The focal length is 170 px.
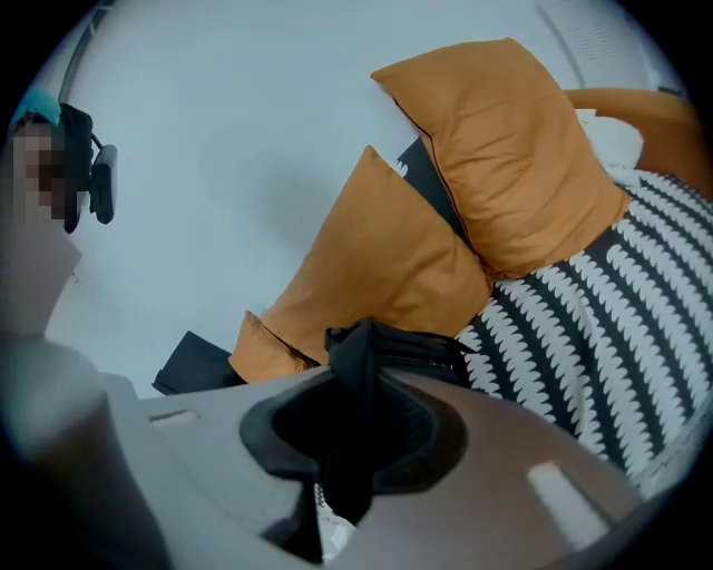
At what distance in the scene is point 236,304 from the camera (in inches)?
25.67

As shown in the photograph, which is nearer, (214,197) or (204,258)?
(214,197)

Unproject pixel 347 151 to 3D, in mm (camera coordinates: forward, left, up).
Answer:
(359, 25, 332)

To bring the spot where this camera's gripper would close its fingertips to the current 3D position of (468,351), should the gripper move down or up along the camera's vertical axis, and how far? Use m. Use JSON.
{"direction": "down", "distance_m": 0.075}

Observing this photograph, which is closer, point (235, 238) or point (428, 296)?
point (428, 296)

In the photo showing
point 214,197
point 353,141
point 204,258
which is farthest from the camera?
point 204,258

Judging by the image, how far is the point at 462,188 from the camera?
0.867 feet

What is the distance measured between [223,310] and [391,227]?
0.825 metres

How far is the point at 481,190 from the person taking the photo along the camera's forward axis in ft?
0.791

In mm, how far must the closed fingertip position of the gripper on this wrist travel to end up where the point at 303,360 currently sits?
594

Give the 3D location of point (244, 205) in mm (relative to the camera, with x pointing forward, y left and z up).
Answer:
(419, 335, 234)

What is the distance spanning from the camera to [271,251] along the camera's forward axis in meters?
0.515

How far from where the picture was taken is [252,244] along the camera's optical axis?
496mm

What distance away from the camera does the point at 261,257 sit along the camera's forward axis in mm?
527

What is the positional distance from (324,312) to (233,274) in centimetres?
46.4

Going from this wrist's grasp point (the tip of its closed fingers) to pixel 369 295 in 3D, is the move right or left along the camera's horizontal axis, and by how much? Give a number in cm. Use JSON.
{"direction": "right", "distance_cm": 3.0}

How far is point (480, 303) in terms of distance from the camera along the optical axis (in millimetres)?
294

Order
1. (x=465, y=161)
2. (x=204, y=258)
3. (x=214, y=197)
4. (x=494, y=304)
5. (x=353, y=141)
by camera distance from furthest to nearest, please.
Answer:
(x=204, y=258)
(x=214, y=197)
(x=353, y=141)
(x=494, y=304)
(x=465, y=161)

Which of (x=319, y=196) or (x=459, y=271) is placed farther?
(x=319, y=196)

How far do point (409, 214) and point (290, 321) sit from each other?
365 millimetres

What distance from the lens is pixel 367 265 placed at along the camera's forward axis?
30.1 cm

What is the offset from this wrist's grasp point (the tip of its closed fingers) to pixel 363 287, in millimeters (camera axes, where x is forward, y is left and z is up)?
(207, -19, 45)

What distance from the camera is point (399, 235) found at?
28.5 centimetres

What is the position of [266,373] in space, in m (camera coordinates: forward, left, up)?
(0.588, 0.367, -0.365)

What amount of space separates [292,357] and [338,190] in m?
0.595

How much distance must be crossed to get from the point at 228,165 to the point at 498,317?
2.454ft

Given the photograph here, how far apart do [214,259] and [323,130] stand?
0.568 m
